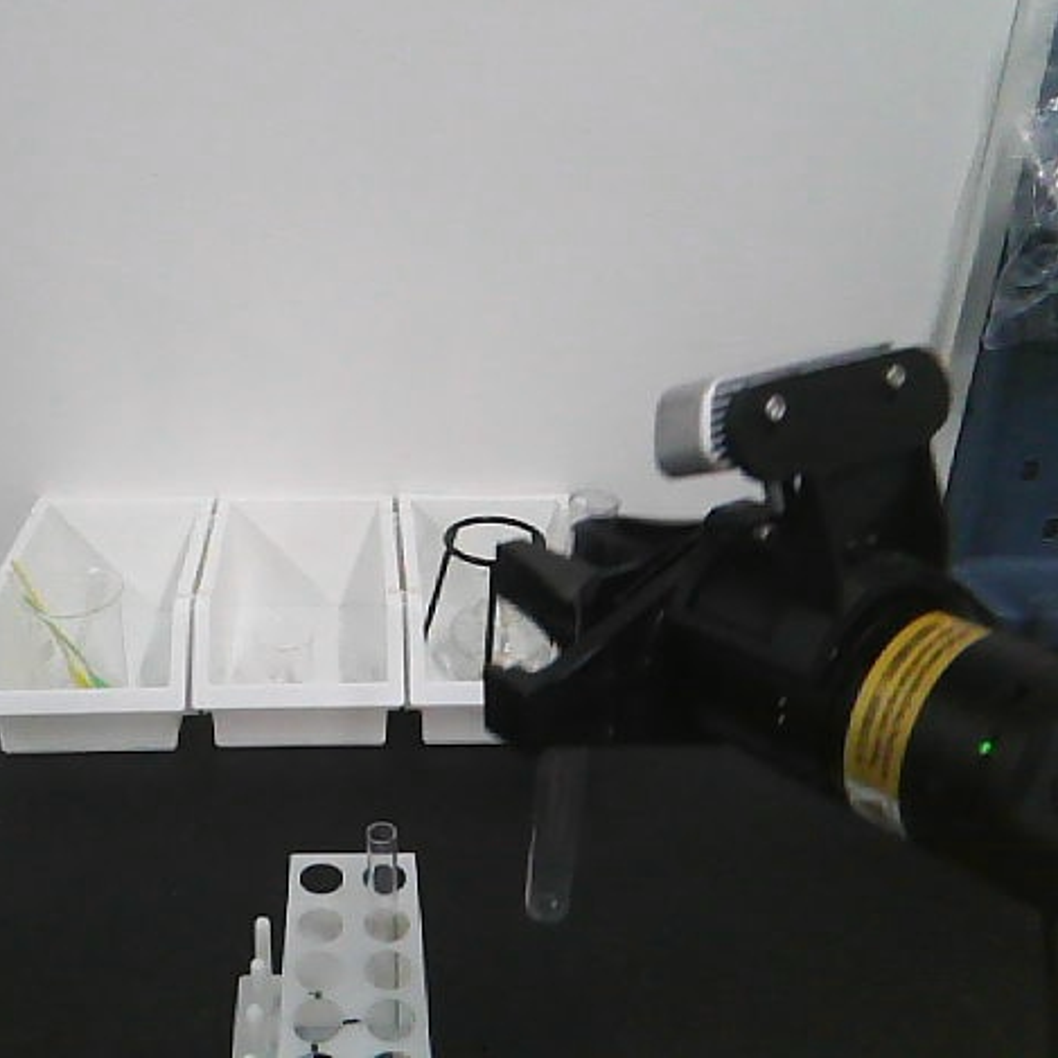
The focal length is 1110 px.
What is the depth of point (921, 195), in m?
0.900
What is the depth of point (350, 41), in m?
0.836
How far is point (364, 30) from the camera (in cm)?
83.3
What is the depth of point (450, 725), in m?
0.833
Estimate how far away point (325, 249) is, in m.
0.900
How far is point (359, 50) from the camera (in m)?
0.839
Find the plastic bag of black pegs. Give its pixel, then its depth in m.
(1043, 292), 0.828 m
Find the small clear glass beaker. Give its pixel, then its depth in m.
(283, 664), 0.923 m
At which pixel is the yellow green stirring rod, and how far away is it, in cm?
(86, 675), 90.0 cm
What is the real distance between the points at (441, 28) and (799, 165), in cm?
30.9
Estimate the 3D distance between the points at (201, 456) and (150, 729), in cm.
25.6
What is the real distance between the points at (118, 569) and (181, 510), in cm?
8.1
